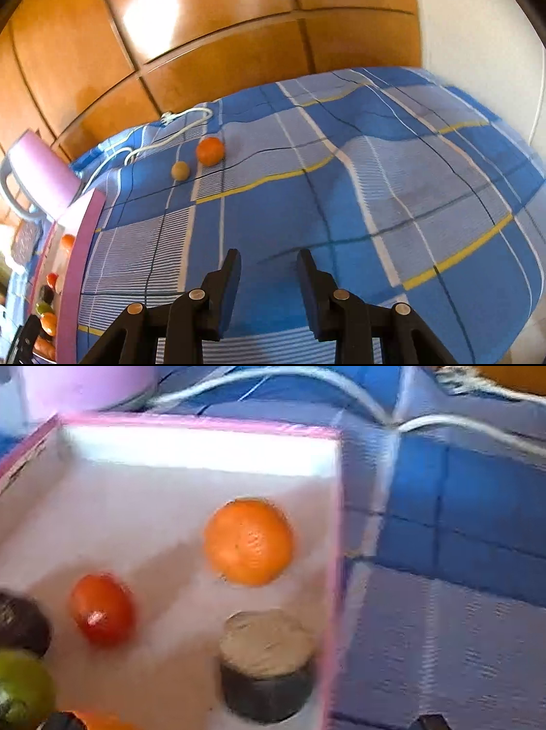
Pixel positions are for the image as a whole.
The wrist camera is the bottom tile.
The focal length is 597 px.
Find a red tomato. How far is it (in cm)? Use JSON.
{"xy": [102, 609], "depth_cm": 22.9}
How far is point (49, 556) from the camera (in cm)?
29.3
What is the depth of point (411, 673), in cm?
23.8
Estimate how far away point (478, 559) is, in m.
0.309
